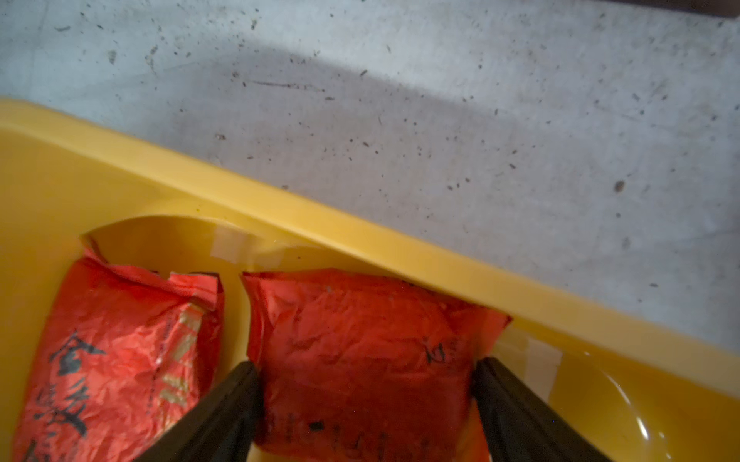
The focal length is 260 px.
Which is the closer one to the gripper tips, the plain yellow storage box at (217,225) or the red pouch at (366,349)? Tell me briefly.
The answer is the red pouch.
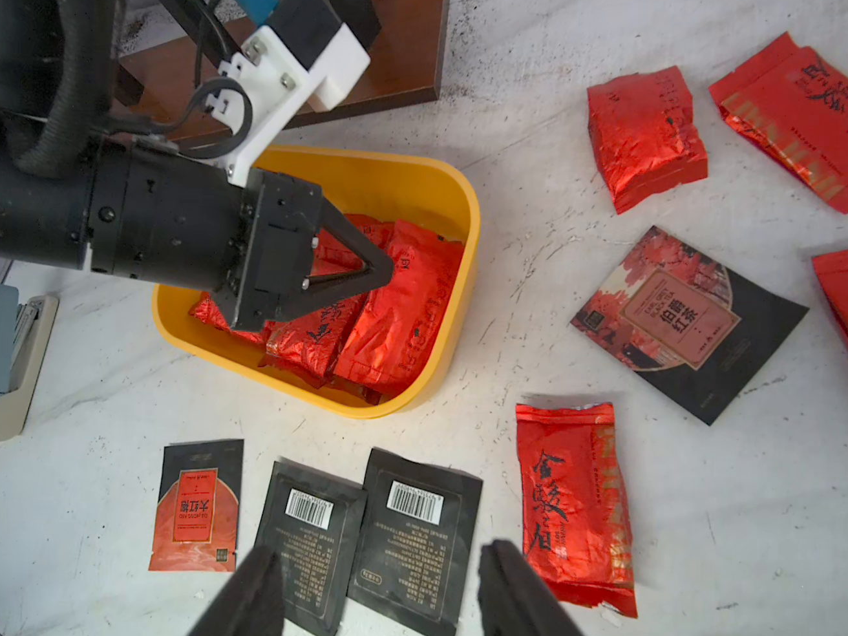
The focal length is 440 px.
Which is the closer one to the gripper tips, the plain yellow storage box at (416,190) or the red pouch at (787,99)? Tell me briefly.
The answer is the plain yellow storage box.
